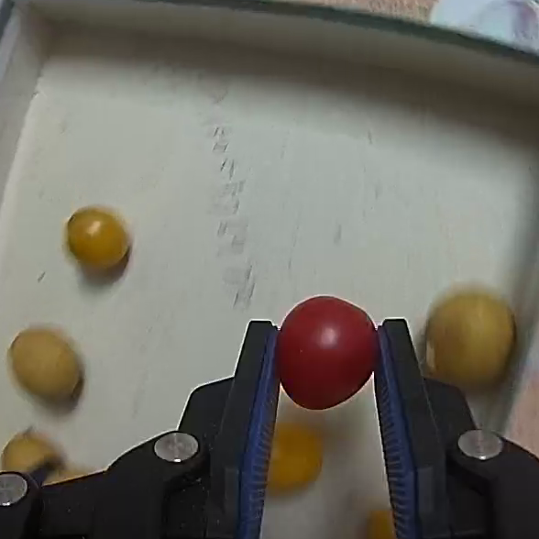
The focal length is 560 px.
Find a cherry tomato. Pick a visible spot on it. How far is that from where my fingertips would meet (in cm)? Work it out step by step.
Where the fingertips would meet: pixel (328, 352), depth ≈ 12.9 cm
Cherry tomato: pixel (324, 350), depth ≈ 11.1 cm
Ahead = object depth - fingertip depth = 11.1 - 12.9 = -1.8 cm
Right of the fingertips ≈ -0.1 cm
Down from the fingertips ≈ -0.5 cm
Distance = √(ahead² + right² + down²) = √((-1.8)² + (-0.1)² + (-0.5)²) = 1.9 cm
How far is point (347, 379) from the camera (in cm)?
11.3
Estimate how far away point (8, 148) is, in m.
0.209
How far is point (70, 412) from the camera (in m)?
0.187
